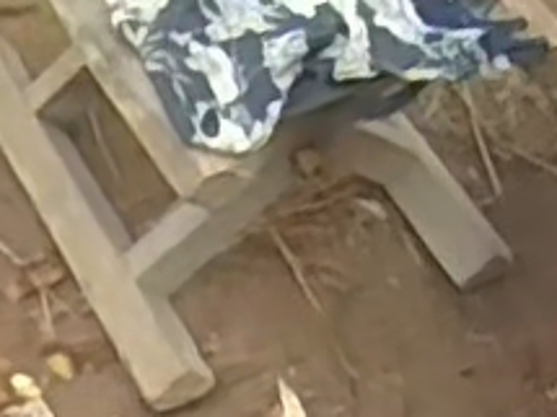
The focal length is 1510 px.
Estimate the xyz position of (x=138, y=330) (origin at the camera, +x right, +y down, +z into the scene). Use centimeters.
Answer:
(-7.3, 6.3, 78.4)

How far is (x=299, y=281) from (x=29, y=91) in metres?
0.193

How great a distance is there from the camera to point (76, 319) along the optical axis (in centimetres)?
81.2

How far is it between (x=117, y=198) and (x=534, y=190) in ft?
0.807

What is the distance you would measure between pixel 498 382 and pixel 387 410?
0.208ft

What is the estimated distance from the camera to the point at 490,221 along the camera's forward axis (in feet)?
2.887

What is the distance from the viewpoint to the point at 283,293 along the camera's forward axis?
2.720 feet

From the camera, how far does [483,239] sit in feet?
2.748

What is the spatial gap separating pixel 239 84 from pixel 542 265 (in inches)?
11.05

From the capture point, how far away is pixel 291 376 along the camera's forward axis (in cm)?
78.9

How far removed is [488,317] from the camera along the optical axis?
0.838m

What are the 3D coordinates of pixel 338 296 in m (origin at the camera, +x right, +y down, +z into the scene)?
(0.033, 0.049, 0.839)

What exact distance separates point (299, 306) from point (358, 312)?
0.034m

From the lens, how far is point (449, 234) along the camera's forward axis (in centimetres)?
84.3

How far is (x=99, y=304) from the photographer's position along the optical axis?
80.5 centimetres

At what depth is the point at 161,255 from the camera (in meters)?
0.786

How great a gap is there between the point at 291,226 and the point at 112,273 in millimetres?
111

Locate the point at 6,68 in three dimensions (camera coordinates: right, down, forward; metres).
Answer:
(-0.160, -0.082, 0.883)
